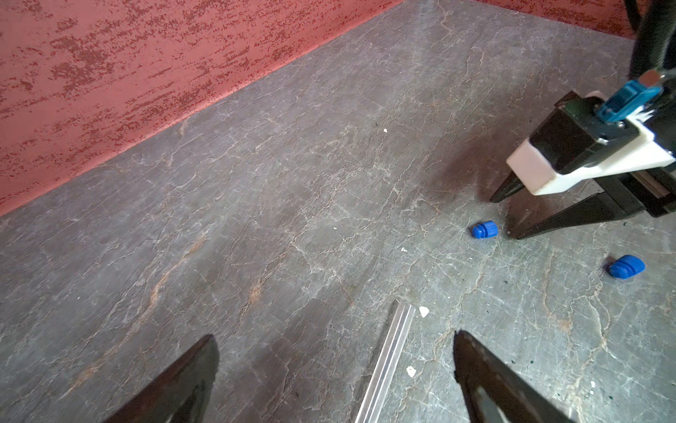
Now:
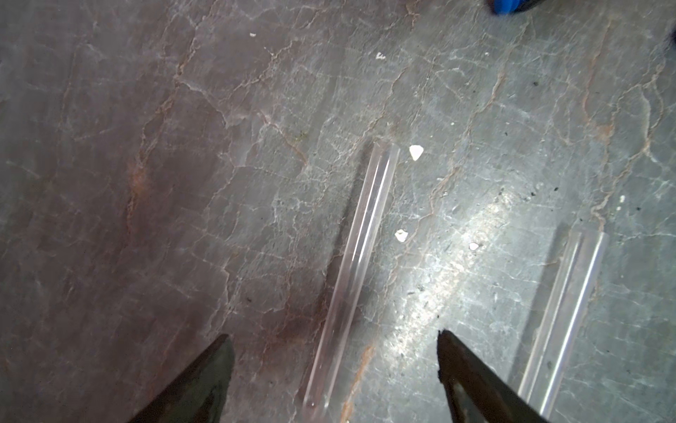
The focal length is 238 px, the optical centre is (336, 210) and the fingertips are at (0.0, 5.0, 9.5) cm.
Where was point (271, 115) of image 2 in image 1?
[337, 271]
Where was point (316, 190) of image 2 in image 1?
[356, 323]
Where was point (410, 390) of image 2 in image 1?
out of view
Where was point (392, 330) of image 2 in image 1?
out of view
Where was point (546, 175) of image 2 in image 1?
[522, 349]
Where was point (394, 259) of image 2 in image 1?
[405, 389]
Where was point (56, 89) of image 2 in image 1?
[232, 238]
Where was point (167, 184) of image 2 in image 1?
[269, 299]
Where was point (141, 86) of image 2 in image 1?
[273, 244]
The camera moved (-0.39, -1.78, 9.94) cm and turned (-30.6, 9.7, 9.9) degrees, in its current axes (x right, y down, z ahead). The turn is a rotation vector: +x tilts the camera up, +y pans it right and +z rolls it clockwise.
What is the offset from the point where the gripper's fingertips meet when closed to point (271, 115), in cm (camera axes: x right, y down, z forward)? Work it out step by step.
Same point in image 1: (337, 271)
Lens distortion: small, but non-square pixels can throw off triangulation
Depth by eye ~ 14.6 cm
Right of the camera ~ -4.0 cm
Down from the camera ~ -5.4 cm
From the fingertips = (right, down, depth) - fingertips = (-4.0, -5.4, 14.6) - (0.0, 5.0, 9.5) = (-4.0, -10.4, 5.1) cm
Would the fingertips close on that exact spot? no
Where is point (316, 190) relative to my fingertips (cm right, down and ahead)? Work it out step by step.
Same point in image 1: (356, 323)
Lens distortion: small
Without the rotation = (356, 323) rotated by (30.6, -9.7, -9.9) degrees = (322, 187)
Parallax in x = 322 - 316 = 6 px, too small to triangulate
Depth by eye ~ 14.4 cm
Right of the camera = (x - centre x) * depth / focal length = (316 - 336) * 14.4 / 238 = -1.2 cm
Down from the camera = (y - centre y) * depth / focal length = (190 - 210) * 14.4 / 238 = -1.2 cm
From the fingertips = (right, down, depth) - fingertips = (-1.2, -1.2, 14.4) - (0.0, 5.0, 9.5) = (-1.2, -6.2, 4.9) cm
Would the fingertips close on that exact spot? no
